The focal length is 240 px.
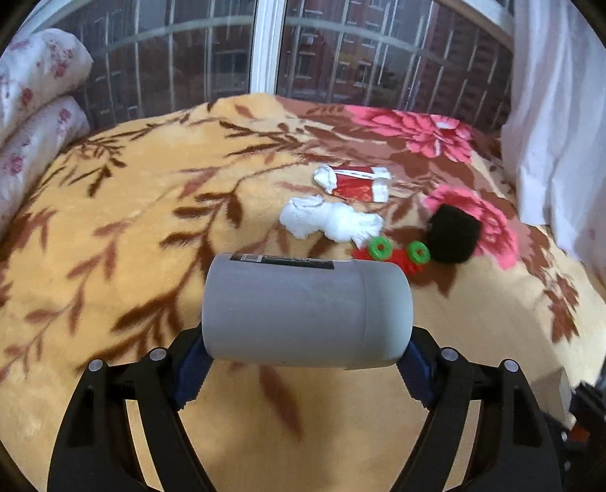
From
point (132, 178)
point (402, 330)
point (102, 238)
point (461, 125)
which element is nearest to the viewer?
point (402, 330)

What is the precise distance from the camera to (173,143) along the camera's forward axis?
32.0 cm

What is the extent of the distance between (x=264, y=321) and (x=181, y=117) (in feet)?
1.582

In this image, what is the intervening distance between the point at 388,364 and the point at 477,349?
0.490 feet

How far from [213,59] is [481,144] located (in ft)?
2.558

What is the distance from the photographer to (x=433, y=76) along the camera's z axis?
0.519 m

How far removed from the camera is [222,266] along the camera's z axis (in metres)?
0.085

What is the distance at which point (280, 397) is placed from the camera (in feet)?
0.412

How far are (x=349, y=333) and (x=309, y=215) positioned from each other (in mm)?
147

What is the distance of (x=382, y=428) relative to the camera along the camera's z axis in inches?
4.33

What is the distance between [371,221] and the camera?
8.39 inches

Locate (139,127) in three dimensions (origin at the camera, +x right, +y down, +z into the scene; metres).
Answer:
(-0.336, -0.243, 0.363)

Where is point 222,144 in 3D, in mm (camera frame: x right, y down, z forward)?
(-123, -154, 327)

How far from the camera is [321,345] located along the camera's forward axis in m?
0.079

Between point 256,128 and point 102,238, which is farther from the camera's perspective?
point 256,128

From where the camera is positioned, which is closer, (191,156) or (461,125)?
(191,156)

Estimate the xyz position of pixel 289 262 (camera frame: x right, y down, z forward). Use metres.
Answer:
(-0.005, 0.006, 0.090)

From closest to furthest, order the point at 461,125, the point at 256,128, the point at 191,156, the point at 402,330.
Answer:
the point at 402,330, the point at 191,156, the point at 256,128, the point at 461,125

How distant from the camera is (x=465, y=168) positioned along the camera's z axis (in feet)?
1.353

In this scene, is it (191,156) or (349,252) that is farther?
(191,156)

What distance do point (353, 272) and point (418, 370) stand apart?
0.149ft

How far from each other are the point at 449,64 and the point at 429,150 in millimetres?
415

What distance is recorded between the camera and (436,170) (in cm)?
37.9
